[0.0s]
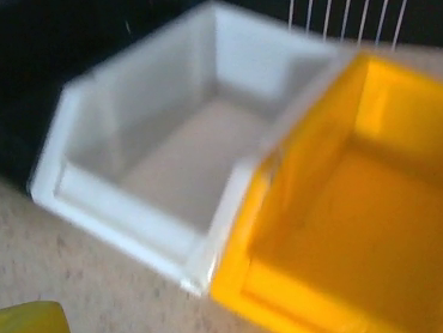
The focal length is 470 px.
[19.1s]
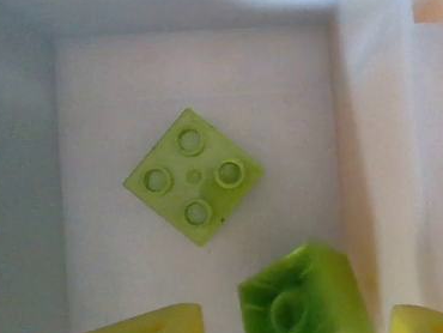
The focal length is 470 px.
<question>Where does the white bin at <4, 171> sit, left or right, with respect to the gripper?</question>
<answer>left</answer>
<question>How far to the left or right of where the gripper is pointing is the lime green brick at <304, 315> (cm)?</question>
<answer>right by 0.2 centimetres</answer>
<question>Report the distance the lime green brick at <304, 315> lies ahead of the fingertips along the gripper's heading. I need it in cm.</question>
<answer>2.5 centimetres</answer>
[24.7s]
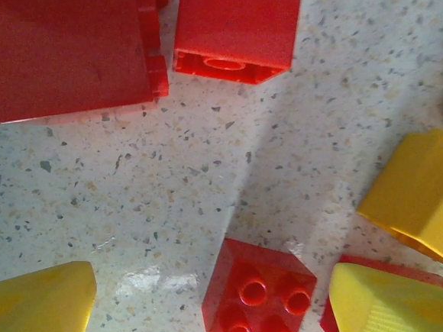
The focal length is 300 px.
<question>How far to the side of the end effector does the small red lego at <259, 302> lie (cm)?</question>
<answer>right by 1.5 centimetres</answer>
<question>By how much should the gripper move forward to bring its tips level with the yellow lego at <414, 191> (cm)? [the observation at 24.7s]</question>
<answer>2.1 centimetres</answer>
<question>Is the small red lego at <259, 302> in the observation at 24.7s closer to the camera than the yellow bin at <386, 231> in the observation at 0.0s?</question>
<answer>yes</answer>
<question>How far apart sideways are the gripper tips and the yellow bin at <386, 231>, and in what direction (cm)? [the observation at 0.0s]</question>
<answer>right by 5.8 centimetres</answer>
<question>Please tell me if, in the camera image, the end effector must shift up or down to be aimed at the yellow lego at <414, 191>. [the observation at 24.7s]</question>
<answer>up</answer>
